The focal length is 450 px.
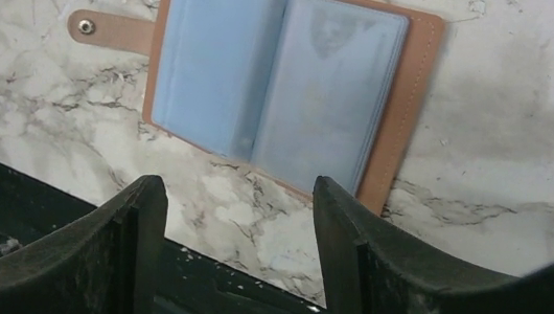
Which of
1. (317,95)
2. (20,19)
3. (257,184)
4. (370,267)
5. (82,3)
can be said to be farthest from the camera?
(20,19)

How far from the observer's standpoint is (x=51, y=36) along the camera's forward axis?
0.320 meters

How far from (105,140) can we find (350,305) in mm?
261

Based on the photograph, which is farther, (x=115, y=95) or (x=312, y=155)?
(x=115, y=95)

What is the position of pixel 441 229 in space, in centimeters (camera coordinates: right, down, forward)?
(7.6, 3.3, 21.7)

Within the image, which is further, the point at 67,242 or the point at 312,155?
the point at 312,155

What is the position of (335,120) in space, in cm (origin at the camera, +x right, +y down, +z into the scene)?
(2.8, -1.8, 22.1)

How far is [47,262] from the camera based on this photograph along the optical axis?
77 mm

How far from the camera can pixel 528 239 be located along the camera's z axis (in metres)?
0.200

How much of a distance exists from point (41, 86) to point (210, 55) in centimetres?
17.0

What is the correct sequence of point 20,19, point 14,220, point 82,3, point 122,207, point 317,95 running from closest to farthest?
point 122,207 → point 317,95 → point 82,3 → point 20,19 → point 14,220

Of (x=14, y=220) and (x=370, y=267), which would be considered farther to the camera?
(x=14, y=220)

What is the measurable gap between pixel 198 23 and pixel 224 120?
56 mm

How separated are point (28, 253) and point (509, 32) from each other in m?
0.190

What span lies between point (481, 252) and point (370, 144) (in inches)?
2.68

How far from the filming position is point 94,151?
1.050ft

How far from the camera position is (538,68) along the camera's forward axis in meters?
0.186

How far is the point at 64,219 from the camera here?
1.149 ft

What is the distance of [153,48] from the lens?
269 millimetres

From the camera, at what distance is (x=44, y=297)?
0.064 meters

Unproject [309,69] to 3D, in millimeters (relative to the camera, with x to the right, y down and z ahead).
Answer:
(16, -43, 221)

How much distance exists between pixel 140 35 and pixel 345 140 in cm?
14.7

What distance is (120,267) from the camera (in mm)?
100
